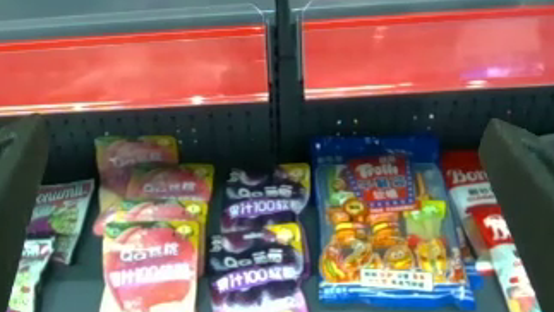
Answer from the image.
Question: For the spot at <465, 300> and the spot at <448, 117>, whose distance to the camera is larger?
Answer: the spot at <448, 117>

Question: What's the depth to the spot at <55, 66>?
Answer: 289 millimeters

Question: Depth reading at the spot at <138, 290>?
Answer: 609 millimeters

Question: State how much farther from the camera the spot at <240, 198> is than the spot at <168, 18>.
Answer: 424 millimeters

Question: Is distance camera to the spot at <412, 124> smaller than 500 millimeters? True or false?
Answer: false

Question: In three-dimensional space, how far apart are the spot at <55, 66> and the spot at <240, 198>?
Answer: 440 millimeters

